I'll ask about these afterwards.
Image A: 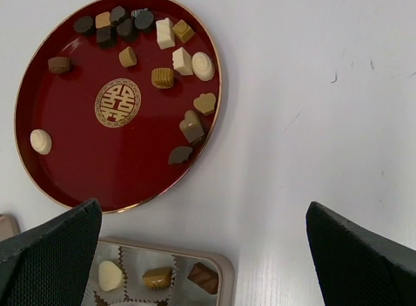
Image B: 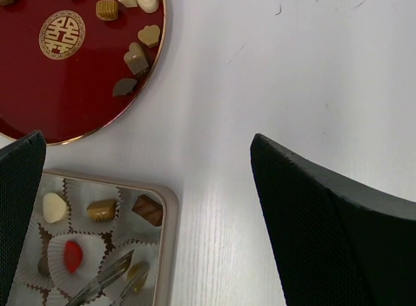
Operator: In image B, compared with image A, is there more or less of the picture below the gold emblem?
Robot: more
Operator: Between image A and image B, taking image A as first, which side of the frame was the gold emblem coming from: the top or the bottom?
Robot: the bottom
